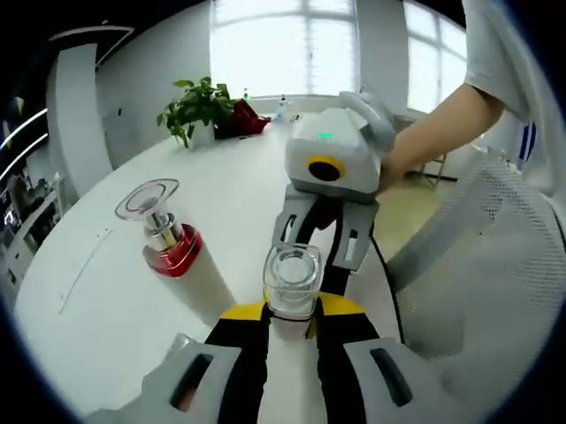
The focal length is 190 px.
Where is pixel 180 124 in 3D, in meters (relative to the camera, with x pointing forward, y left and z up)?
(0.679, 0.478, 0.392)

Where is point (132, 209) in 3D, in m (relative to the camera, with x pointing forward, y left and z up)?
(0.075, 0.082, 0.001)

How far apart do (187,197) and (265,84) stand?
2.114 metres

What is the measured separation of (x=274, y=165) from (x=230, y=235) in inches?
11.53

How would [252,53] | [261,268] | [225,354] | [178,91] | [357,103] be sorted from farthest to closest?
1. [178,91]
2. [252,53]
3. [261,268]
4. [357,103]
5. [225,354]

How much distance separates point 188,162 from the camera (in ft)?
2.019

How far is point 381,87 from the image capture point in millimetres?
1720

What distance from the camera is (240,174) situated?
0.491m

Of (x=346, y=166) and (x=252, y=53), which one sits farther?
(x=252, y=53)

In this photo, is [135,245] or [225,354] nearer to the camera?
[225,354]

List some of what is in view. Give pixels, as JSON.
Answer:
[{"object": "white short sleeve", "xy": [495, 61]}]

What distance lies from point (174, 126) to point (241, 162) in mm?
477

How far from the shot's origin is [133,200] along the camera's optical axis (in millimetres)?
81

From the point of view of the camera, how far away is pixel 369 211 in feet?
0.505

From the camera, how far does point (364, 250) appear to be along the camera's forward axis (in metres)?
0.145

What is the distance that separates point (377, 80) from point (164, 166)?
2.375 m

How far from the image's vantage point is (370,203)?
0.154 metres

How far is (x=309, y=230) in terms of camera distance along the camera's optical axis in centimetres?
17.4
